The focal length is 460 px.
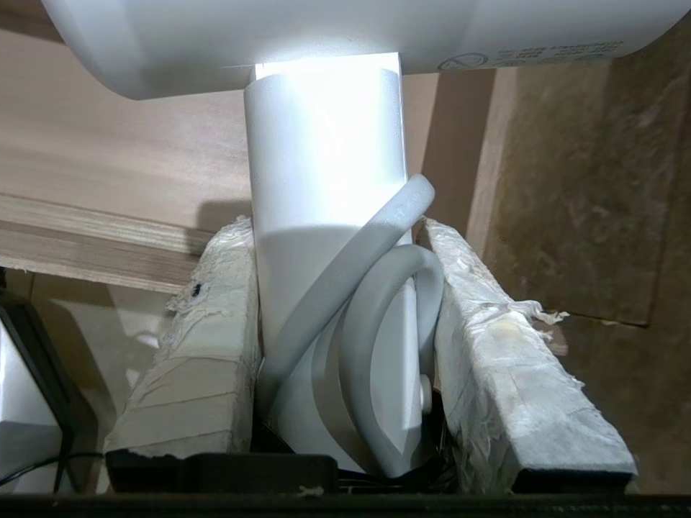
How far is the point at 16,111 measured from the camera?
38.9 cm

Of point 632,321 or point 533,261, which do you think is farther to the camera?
point 533,261

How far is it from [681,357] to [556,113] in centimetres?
27.0

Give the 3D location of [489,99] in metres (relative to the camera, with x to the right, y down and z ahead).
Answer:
(0.112, -0.126, 0.376)

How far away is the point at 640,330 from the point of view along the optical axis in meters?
0.354

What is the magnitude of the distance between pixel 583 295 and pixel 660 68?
0.609ft

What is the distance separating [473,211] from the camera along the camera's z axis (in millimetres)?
371

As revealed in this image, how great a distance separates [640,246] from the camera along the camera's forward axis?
36.8 cm

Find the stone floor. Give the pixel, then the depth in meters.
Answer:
(632, 215), 0.378 meters

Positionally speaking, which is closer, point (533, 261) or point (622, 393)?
point (622, 393)

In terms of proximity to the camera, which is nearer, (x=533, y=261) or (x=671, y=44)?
(x=671, y=44)

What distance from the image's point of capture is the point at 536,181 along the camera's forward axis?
502 mm

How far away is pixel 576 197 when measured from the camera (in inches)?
17.32

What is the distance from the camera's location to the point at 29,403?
421mm

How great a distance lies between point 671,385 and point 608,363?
0.176 feet

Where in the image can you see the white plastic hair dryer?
[322, 136]

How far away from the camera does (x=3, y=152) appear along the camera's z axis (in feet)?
1.271

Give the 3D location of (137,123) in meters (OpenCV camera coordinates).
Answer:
(-0.195, -0.127, 0.417)

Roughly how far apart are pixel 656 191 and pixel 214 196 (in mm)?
363
